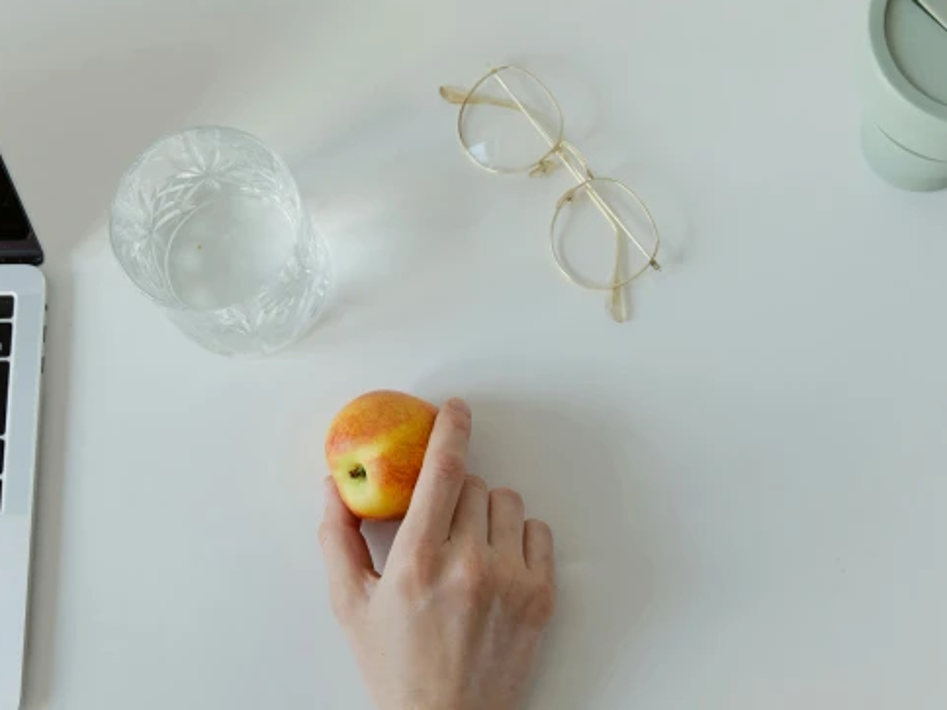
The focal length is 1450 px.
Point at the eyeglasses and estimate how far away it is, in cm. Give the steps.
Position in the image: (542, 149)
Endpoints: (478, 81), (636, 278)
Span in the image = sqrt((636 - 478)^2 + (278 - 81)^2) = 253 px
Actual span: about 12.2 cm
Depth = focal length * actual span / span in the image = 1450 * 12.2 / 253 = 69.9 cm
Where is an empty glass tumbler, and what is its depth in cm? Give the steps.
Position in the image: (222, 241)
Endpoints: (149, 147), (298, 337)
Span in the image = sqrt((298 - 149)^2 + (337 - 147)^2) = 241 px
Actual span: about 11.4 cm
Depth = focal length * actual span / span in the image = 1450 * 11.4 / 241 = 68.6 cm
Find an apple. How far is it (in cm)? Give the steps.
Position in the image: (378, 452)
Endpoints: (362, 517), (396, 392)
Span in the image = sqrt((396 - 362)^2 + (517 - 392)^2) = 130 px
Actual span: about 5.9 cm
Depth = focal length * actual span / span in the image = 1450 * 5.9 / 130 = 65.8 cm
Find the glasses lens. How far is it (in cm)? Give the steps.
Position in the image: (603, 235)
Endpoints: (591, 182), (615, 286)
Span in the image = sqrt((615 - 591)^2 + (286 - 182)^2) = 107 px
Actual span: about 5.1 cm
Depth = focal length * actual span / span in the image = 1450 * 5.1 / 107 = 69.1 cm
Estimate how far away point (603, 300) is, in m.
0.686
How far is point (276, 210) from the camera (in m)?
0.688
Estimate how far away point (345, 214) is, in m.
0.699
